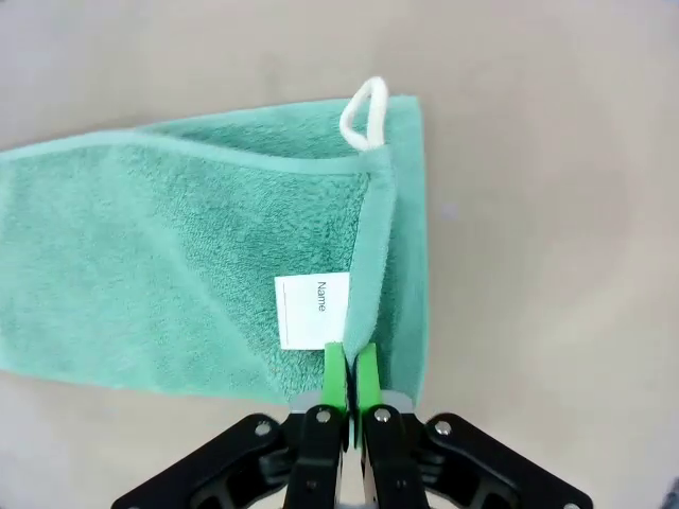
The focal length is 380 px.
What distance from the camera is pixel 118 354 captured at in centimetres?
22.9

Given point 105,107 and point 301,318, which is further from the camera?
point 105,107

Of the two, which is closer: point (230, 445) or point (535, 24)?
point (230, 445)

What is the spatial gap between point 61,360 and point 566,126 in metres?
0.389

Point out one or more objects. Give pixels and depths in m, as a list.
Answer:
- white label (311, 309): 0.146 m
- mint green towel (179, 244): 0.207 m

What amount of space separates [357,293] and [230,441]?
7.0 cm

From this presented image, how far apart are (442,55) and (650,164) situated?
0.167m

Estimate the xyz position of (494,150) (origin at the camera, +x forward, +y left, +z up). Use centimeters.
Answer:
(20.3, -8.8, 6.4)

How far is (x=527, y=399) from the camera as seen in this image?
24.1 cm

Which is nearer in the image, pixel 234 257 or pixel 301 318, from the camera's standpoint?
pixel 301 318

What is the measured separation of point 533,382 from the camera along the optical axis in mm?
238

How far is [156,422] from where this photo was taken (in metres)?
0.250

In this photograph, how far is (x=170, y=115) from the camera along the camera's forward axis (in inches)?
7.83

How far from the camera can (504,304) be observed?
22.4cm

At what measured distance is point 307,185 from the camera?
183 mm

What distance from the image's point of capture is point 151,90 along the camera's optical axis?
7.68 inches

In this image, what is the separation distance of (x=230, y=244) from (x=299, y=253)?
0.129ft

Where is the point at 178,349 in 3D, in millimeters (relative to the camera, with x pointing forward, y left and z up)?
(225, 103, -55)
